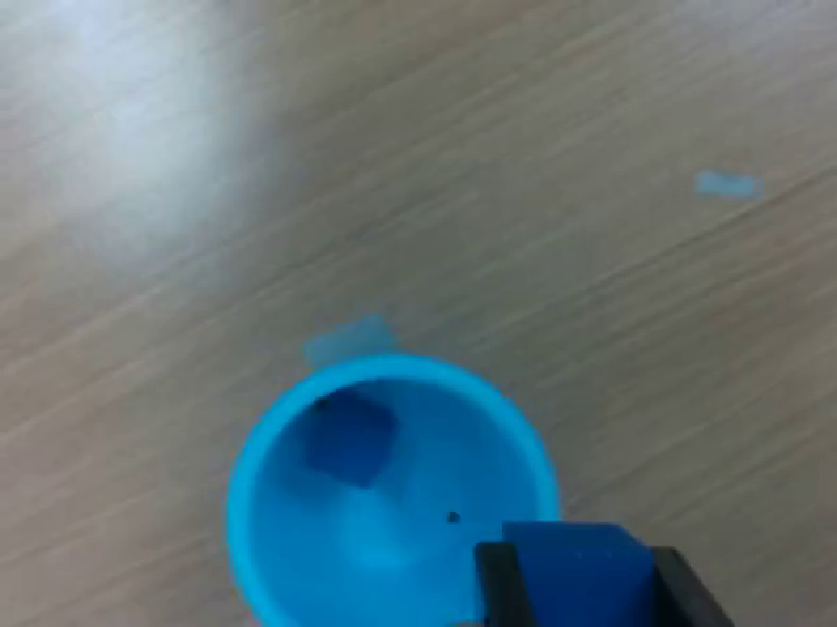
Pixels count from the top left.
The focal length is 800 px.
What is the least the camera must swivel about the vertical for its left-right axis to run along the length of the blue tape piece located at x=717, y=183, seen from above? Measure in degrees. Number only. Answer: 6
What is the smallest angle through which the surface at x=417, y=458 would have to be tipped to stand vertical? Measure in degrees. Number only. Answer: 88
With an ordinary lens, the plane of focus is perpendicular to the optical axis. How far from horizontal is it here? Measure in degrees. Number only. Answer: 6
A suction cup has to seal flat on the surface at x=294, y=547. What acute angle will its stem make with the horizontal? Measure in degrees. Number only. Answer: 9
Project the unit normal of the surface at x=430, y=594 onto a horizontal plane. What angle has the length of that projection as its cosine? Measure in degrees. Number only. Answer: 13
